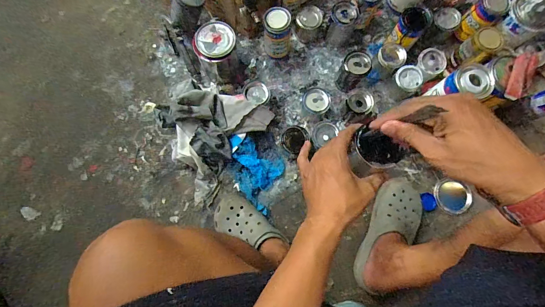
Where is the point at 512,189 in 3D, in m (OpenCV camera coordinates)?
(0.220, 0.033, 0.262)

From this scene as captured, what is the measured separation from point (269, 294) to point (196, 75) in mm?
635

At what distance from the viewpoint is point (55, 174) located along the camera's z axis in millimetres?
760

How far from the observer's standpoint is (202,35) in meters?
0.70

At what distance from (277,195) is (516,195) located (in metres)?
0.55

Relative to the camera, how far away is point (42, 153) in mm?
757

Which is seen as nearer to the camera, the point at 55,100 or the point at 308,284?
the point at 308,284

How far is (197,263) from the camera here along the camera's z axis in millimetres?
308

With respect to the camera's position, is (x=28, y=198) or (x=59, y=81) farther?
(x=59, y=81)

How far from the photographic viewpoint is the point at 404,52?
752mm

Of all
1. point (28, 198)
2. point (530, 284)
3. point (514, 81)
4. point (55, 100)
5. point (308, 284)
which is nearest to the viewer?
point (308, 284)

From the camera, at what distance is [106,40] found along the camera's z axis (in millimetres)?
835

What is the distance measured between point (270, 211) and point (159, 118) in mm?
367

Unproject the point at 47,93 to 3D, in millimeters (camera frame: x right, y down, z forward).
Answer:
(-644, -171, 819)

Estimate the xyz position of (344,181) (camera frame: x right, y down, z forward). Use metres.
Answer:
(0.096, 0.037, 0.379)

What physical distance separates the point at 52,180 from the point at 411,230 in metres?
0.93

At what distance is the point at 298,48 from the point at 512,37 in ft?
1.81

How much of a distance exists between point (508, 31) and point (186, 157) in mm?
879

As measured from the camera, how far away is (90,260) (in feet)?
0.94

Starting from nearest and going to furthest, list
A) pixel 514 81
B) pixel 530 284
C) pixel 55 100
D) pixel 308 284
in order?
pixel 308 284 < pixel 530 284 < pixel 514 81 < pixel 55 100

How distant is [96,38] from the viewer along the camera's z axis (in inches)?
32.98

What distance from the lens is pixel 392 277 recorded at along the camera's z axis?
1.951ft

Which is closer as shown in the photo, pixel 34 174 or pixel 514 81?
pixel 514 81
